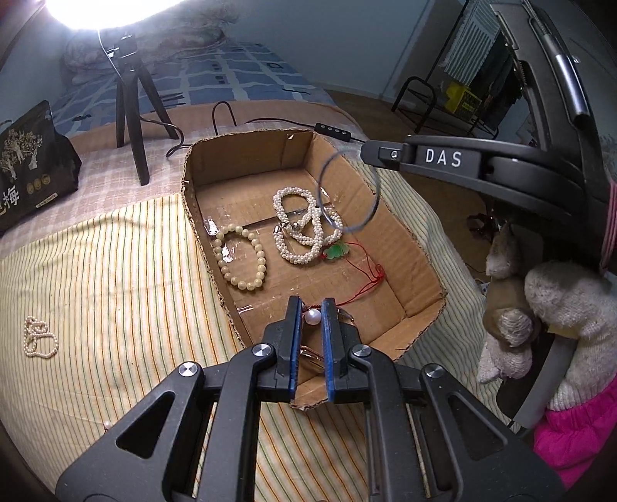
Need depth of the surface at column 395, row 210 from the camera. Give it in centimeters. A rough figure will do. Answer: 33
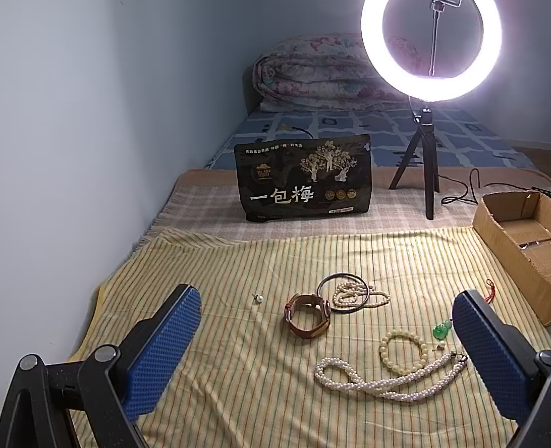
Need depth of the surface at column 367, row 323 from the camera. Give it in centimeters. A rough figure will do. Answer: 37
